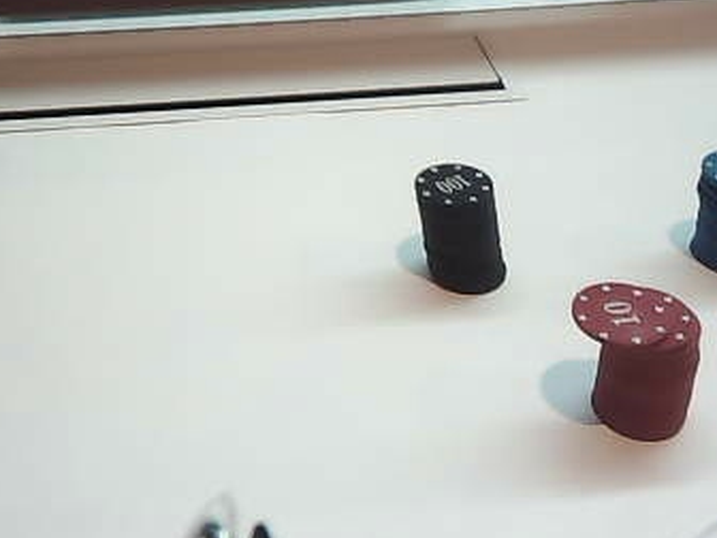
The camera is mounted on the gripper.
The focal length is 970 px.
Q: Along whichever side is longest, how long is the red chip at pixel [617, 312]? Answer in a sentence.
A: Judging from the image, the red chip at pixel [617, 312] is about 5.0 centimetres long.
Q: Find the distance between the red chip at pixel [617, 312] and the camera. Answer in a sentence.
A: Measured from the camera, the red chip at pixel [617, 312] is 39.5 centimetres away.
